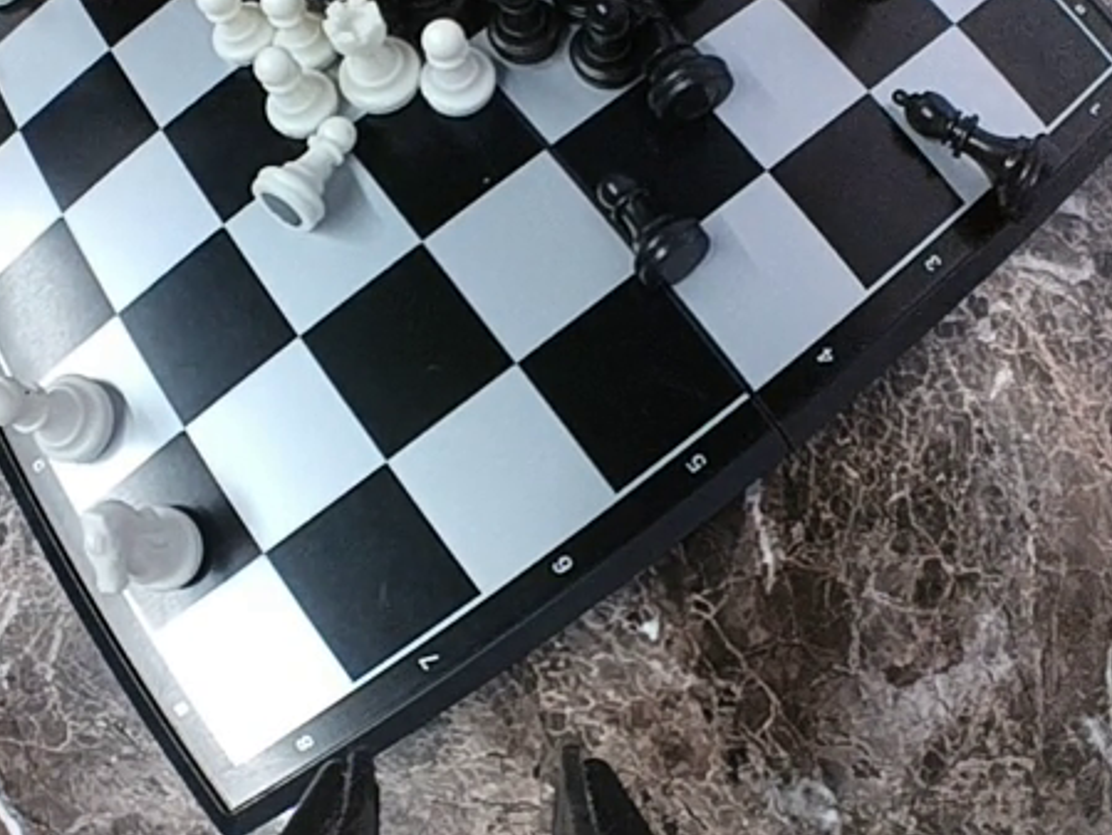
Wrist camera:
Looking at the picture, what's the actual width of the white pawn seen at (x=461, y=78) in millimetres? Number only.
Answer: 14
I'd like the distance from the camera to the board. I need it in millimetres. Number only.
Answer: 164
